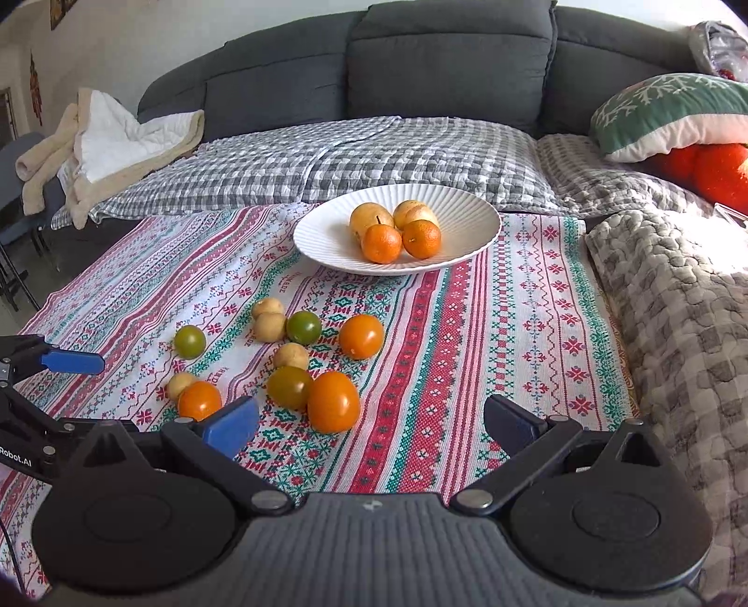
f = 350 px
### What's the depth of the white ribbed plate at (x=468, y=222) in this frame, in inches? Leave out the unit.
13.8

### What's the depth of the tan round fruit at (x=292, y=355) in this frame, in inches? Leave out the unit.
9.3

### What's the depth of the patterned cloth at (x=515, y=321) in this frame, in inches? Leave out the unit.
10.0

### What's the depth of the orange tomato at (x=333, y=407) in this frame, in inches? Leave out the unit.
7.6

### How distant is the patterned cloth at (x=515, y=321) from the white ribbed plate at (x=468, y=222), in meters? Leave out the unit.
0.142

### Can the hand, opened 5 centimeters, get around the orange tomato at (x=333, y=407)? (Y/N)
Y

